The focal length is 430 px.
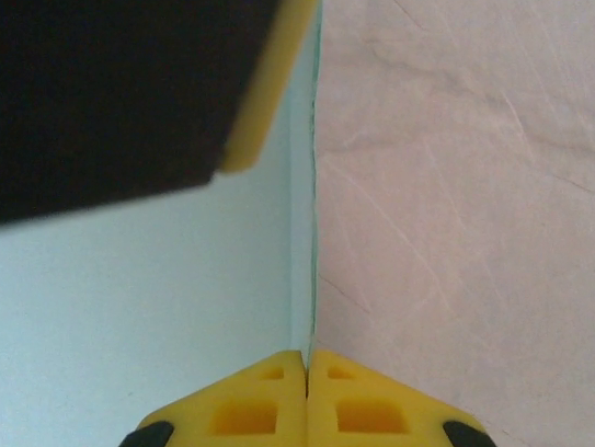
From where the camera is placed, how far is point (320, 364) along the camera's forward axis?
0.083 m

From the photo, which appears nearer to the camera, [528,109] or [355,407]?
[355,407]

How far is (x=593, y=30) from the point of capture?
15.2 cm

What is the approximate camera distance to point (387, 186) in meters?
0.148

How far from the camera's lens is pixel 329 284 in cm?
14.7

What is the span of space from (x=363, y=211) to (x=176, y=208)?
0.062m

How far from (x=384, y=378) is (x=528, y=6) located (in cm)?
14.5

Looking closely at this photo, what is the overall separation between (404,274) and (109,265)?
0.099 metres

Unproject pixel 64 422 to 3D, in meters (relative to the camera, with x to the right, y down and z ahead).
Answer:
(-0.076, 0.065, 0.141)

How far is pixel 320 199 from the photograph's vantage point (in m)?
0.146

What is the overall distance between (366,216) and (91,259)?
0.300 ft

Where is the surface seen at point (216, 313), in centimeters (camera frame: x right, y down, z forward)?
(-2.7, 3.0, 14.2)

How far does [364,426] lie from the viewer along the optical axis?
73 mm

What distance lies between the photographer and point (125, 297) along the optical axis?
0.460 ft

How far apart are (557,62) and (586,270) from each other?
75 mm

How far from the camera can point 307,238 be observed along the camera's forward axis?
145 mm

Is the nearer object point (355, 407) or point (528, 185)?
point (355, 407)

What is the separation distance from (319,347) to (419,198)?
6.2cm

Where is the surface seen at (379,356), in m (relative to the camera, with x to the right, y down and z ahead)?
(0.028, 0.046, 0.149)

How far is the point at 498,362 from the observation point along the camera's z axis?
15.2 centimetres
